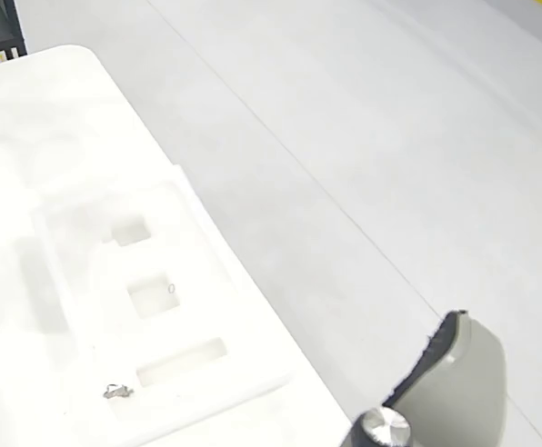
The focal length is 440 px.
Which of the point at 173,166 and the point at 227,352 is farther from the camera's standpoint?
the point at 173,166

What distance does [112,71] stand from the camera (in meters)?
1.68

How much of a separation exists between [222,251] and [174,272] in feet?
0.20

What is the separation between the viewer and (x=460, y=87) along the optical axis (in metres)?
1.97

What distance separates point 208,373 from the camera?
0.41 metres

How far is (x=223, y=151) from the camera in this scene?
1.52 metres

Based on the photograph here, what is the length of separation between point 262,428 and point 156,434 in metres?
0.11

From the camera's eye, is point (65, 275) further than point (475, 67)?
No

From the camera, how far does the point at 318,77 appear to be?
1.85 metres

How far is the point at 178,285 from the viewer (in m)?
0.47

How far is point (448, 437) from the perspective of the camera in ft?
0.25

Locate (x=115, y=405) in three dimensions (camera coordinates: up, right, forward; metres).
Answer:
(-0.171, -0.145, 0.373)

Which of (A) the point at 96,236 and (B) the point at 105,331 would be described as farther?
(A) the point at 96,236

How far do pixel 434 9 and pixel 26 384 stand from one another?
244.9 cm

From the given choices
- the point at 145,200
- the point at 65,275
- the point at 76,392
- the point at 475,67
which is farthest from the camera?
the point at 475,67

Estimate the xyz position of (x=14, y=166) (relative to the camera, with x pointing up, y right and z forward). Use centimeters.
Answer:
(8.6, -35.8, 56.6)

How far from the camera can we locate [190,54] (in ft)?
5.95

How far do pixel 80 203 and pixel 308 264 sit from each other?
87.2 cm

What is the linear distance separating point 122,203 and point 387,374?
0.89 meters

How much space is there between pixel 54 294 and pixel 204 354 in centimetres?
18.0

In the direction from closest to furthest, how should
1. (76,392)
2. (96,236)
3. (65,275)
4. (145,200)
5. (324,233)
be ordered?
(76,392) → (65,275) → (96,236) → (145,200) → (324,233)

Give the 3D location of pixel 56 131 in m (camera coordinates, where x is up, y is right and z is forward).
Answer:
(0.141, -0.316, 0.620)

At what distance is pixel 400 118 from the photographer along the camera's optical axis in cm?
178.9
